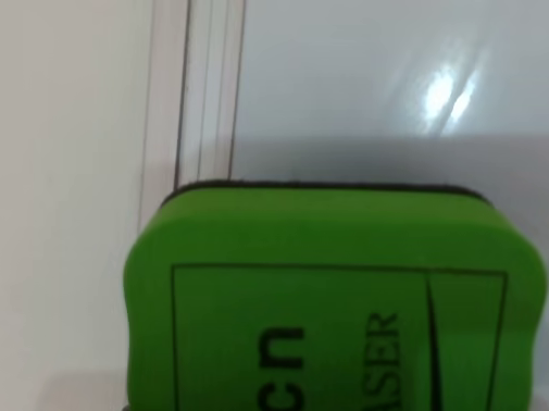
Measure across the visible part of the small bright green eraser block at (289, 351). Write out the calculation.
True size ≈ 5.5 cm
Edges: (129, 351), (532, 351)
Size in the image = 532 - 129 = 403 px
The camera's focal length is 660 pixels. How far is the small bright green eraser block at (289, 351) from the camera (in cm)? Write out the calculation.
Depth = focal length × true size / size in the image = 660 × 5.5 / 403 = 9.0 cm
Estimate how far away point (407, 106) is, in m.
0.136
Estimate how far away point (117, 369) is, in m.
0.151
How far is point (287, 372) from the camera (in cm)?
9.1
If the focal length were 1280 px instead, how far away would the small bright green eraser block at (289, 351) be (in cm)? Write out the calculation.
Depth = focal length × true size / size in the image = 1280 × 5.5 / 403 = 17.5 cm
